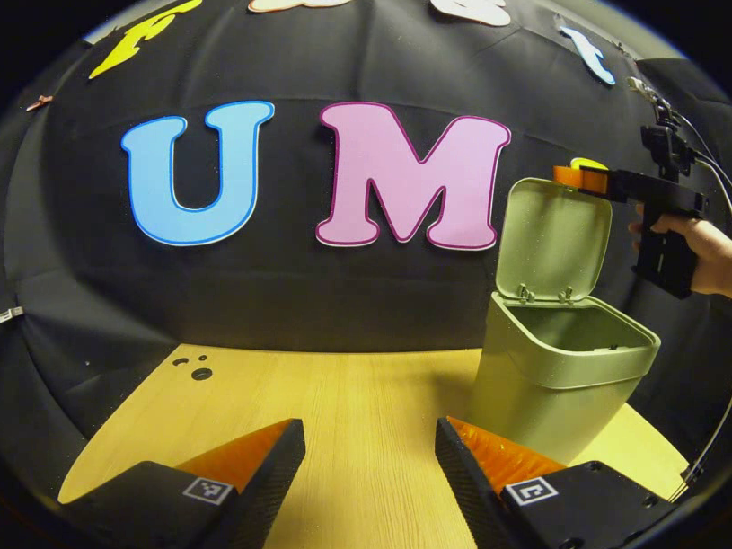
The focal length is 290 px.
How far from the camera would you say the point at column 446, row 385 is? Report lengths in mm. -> That's 553 mm.
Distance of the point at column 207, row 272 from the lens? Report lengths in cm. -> 51.7 cm, roughly.
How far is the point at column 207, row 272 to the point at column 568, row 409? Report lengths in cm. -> Roughly 63.9 cm in a straight line.
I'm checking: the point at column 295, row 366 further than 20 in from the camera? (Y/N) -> Y
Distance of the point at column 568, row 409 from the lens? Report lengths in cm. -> That's 22.1 cm.
